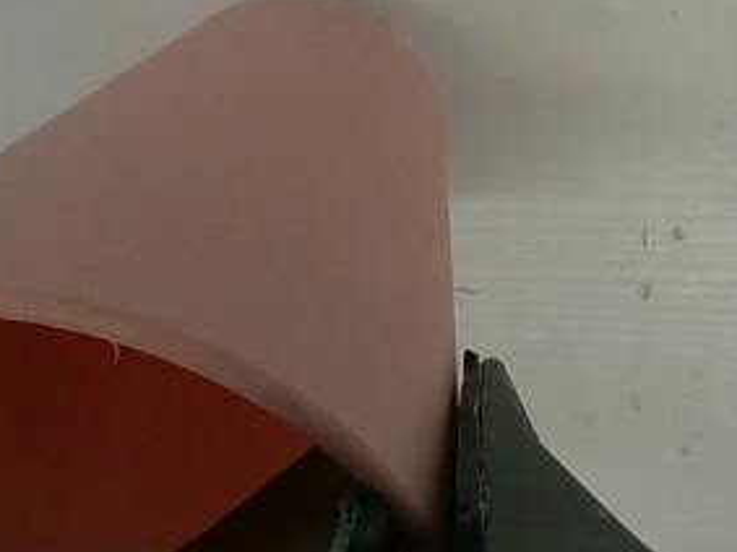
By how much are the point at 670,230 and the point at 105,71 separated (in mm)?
140

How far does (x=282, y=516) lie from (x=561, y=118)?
15.9cm

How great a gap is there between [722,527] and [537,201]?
10.2cm

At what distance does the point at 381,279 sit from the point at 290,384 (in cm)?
3.2

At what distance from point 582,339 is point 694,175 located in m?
0.050

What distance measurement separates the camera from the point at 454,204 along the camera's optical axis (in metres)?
0.243

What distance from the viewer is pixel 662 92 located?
0.224 metres

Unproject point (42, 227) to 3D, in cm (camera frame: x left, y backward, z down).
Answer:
(3.3, -10.9, -0.5)

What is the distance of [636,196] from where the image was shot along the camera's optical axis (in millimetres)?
234

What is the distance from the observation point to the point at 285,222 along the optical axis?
0.120 meters

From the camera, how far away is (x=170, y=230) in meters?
0.110

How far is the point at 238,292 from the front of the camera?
0.339 ft

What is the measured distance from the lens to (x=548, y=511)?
8.7 cm

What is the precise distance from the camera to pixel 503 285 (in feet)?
0.816

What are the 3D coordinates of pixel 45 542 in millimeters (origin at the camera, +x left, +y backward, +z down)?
(43, -144, 36)

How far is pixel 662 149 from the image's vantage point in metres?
0.229

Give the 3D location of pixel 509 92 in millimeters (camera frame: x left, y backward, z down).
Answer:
(-33, -231, -42)

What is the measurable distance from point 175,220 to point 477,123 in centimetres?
13.4
